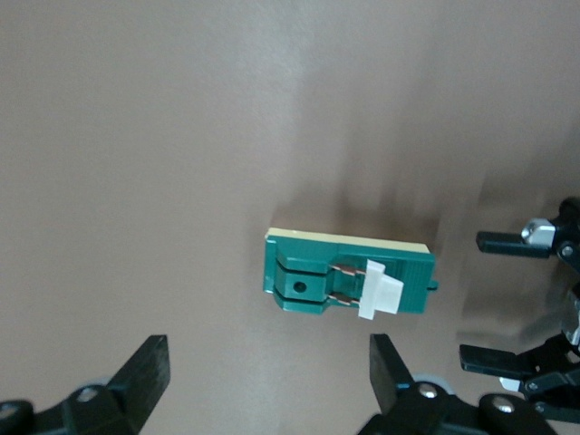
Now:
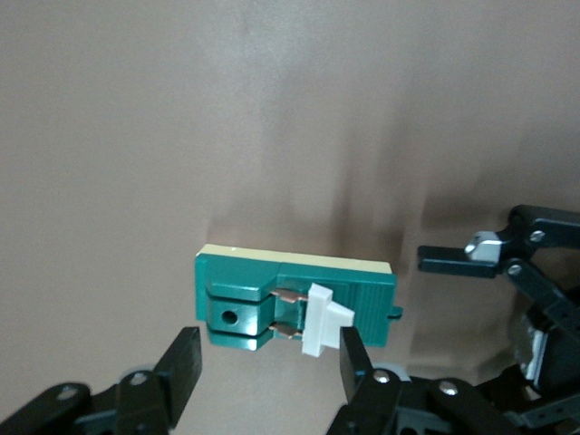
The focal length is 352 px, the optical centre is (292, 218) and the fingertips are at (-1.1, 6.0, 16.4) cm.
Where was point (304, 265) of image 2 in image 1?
[358, 246]
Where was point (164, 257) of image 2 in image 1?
[232, 239]
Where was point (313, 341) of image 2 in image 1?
[368, 307]
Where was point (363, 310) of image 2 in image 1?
[407, 282]
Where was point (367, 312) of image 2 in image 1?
[410, 284]
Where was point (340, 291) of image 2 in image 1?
[389, 266]
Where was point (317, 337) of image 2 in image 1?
[372, 303]
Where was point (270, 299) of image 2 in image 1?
[332, 273]
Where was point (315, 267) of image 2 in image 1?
[367, 247]
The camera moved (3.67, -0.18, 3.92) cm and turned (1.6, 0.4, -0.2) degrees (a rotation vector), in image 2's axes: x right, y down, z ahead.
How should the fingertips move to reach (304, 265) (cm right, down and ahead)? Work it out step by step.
In image 1: (358, 246)
Lens distortion: small
Corrected for the turn = (358, 246) rotated by (-1.6, -0.4, 0.2) degrees = (356, 256)
Shift in x = 356 - 304 = 52 px
Pixels from centre = 356 - 292 = 64 px
Depth = (focal length · move right - pixels from centre · move ahead) / shift = (352 · 3.67 - 64 · 3.92) / 52 = (1291.84 - 250.88) / 52 = 1040.96 / 52 = 20.0 cm
Right of the camera = (x - centre x) · depth / focal length = (304 - 292) · 20.0 / 352 = 0.7 cm
Down from the camera = (y - centre y) · depth / focal length = (265 - 218) · 20.0 / 352 = 2.7 cm
From the fingertips = (right, down, depth) - fingertips = (0.7, 2.7, 20.0) - (-1.1, 6.0, 16.4) = (1.8, -3.3, 3.6) cm
Between the fingers? no
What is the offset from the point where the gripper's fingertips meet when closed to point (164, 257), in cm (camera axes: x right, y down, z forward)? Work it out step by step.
In image 1: (232, 239)
Lens distortion: small
Corrected for the turn = (232, 239) rotated by (-1.6, -0.4, 0.2) degrees = (229, 249)
Shift in x = 229 - 164 = 65 px
Pixels from centre = 229 - 292 = -63 px
Depth = (focal length · move right - pixels from centre · move ahead) / shift = (352 · 3.67 - (-63) · 3.92) / 65 = (1291.84 - (-246.96)) / 65 = 1538.8 / 65 = 23.7 cm
Right of the camera = (x - centre x) · depth / focal length = (164 - 292) · 23.7 / 352 = -8.6 cm
Down from the camera = (y - centre y) · depth / focal length = (257 - 218) · 23.7 / 352 = 2.6 cm
From the fingertips = (right, down, depth) - fingertips = (-8.6, 2.6, 23.7) - (-1.1, 6.0, 16.4) = (-7.5, -3.4, 7.3) cm
Between the fingers? no
